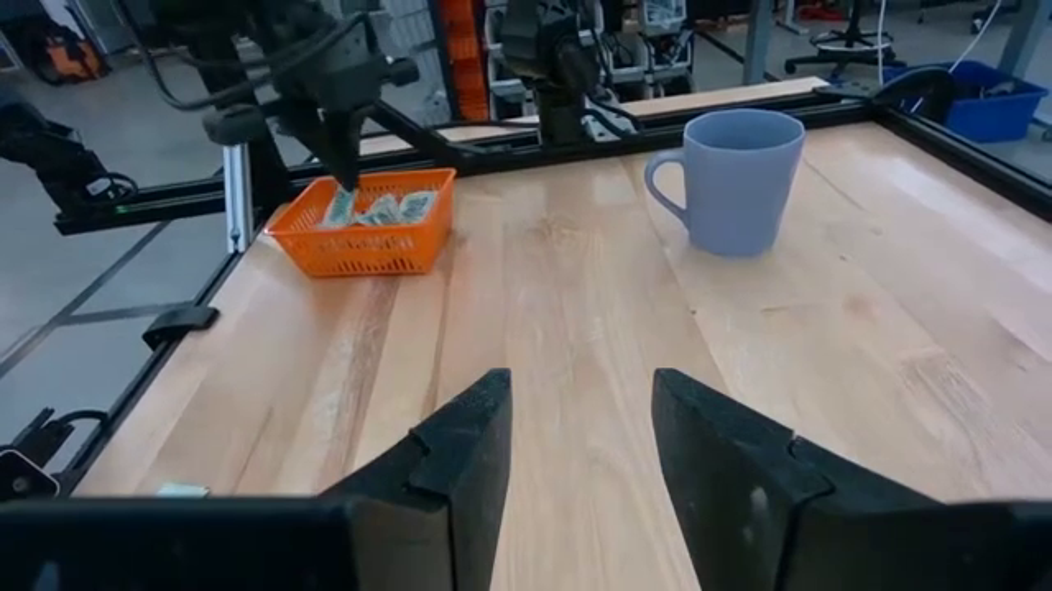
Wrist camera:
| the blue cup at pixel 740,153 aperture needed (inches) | 4.2 |
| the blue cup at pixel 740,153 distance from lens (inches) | 14.8 |
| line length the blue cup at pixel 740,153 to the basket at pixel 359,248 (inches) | 12.5 |
